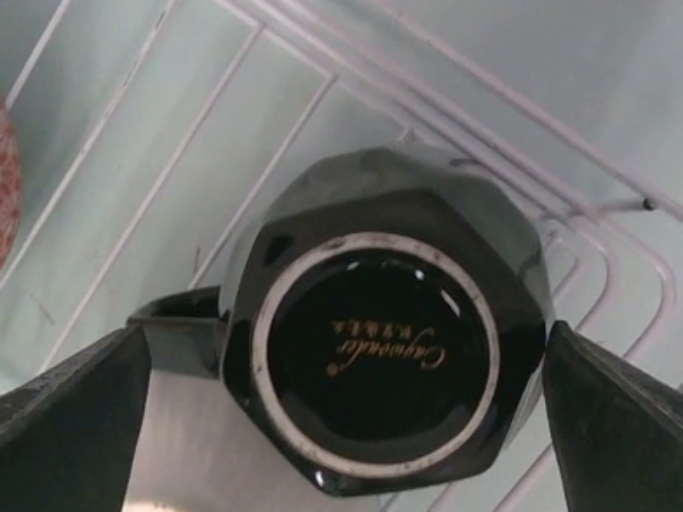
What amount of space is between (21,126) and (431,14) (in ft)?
0.524

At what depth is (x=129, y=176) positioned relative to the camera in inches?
11.21

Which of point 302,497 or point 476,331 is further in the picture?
point 302,497

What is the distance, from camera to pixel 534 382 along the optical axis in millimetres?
141

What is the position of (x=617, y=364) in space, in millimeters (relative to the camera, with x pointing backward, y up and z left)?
(-119, -17, -44)

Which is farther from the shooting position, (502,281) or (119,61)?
(119,61)

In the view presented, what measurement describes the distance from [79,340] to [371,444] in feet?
0.628

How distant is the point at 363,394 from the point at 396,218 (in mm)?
33

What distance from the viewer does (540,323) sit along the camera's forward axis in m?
0.138

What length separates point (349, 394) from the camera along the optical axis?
0.456ft

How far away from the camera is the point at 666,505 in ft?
0.303

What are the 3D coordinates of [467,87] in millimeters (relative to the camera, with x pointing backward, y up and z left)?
(-264, 59, -44)

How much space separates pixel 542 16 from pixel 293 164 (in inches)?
3.99

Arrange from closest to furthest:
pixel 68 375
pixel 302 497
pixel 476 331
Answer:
pixel 68 375, pixel 476 331, pixel 302 497

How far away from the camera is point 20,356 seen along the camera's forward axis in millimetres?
301

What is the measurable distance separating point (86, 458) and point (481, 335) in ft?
0.226

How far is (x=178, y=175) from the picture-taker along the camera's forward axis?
282 mm

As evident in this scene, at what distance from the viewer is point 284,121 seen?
0.274 metres

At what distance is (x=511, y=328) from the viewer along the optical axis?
0.442ft

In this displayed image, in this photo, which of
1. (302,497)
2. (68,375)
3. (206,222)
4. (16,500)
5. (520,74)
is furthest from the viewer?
(206,222)

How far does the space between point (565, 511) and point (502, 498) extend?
0.94 inches

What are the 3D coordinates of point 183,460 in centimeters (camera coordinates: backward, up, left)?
(-21.0, -5.7, 4.4)
